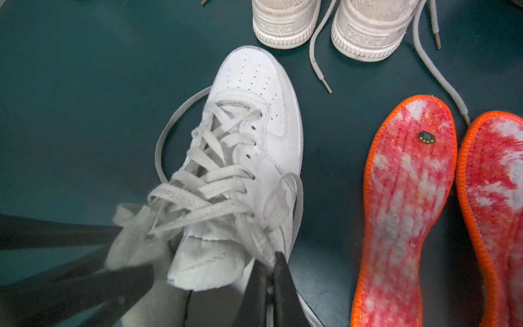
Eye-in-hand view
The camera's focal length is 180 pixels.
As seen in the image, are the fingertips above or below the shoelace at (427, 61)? below
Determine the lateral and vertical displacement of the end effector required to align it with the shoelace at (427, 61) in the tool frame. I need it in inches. right: 7.0 in; up: 3.5 in
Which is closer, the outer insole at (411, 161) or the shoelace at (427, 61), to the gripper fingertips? the outer insole
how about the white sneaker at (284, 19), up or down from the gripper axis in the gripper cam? up
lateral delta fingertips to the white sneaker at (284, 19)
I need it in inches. right: 0.6 in
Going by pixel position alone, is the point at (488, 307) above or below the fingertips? below
